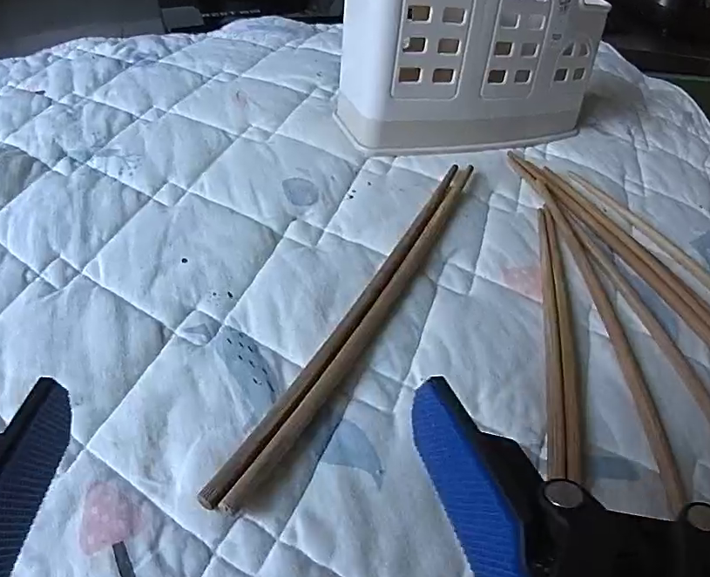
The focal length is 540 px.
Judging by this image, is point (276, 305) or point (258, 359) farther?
point (276, 305)

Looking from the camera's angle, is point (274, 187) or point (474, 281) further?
point (274, 187)

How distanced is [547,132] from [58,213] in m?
0.334

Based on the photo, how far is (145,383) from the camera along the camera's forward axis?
19.5cm

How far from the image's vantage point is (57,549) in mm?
143

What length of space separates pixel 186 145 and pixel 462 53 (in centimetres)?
17.9

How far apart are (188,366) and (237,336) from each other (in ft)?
0.079

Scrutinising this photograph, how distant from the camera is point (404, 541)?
0.167 metres

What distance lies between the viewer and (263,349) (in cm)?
21.6

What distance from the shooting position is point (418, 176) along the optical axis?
1.035ft

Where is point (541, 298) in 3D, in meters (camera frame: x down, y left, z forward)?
(0.006, -0.093, 0.255)

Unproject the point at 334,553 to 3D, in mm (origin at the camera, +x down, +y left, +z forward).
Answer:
(87, 3, 161)

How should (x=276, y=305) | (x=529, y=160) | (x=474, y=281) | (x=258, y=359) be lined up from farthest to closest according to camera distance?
1. (x=529, y=160)
2. (x=474, y=281)
3. (x=276, y=305)
4. (x=258, y=359)

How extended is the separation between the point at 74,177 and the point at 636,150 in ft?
1.366

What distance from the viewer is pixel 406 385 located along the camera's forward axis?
0.212m

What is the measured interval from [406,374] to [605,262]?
14.0 centimetres

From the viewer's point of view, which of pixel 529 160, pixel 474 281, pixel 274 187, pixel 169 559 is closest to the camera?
pixel 169 559

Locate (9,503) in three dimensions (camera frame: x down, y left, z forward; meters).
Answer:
(0.037, 0.054, 0.070)

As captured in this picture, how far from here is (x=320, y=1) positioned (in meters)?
0.621

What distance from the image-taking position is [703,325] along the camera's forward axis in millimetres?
251

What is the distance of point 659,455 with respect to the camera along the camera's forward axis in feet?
0.638

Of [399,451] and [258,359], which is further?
[258,359]

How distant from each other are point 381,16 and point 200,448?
0.768ft
